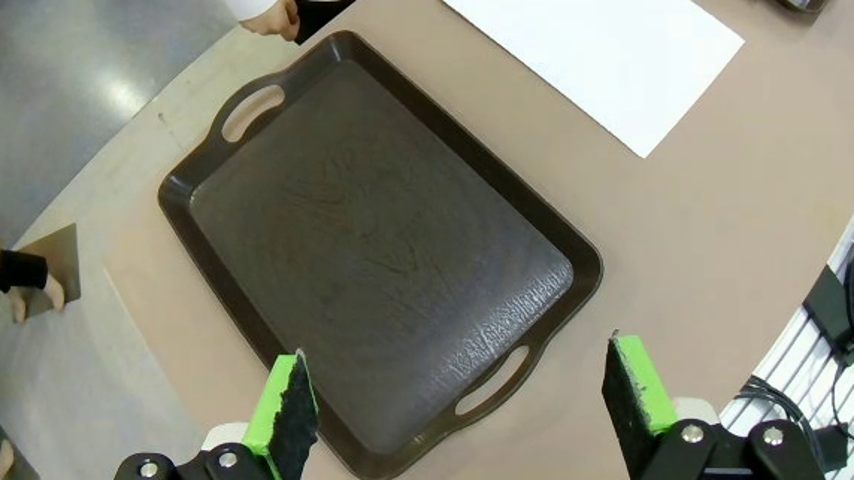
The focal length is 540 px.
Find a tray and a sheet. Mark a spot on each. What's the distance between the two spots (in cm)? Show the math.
Tray: at (357, 233), depth ≈ 52.2 cm
Sheet: at (599, 26), depth ≈ 57.2 cm
Offset across the image ≈ 34.7 cm
Depth offset = 57.2 − 52.2 = 5.0 cm
Straight-line distance = √(offset across the image² + depth offset²) = √(34.7² + 5.0²) = 35.1 cm
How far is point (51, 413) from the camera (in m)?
1.361
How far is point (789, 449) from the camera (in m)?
0.077
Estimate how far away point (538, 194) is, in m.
0.490
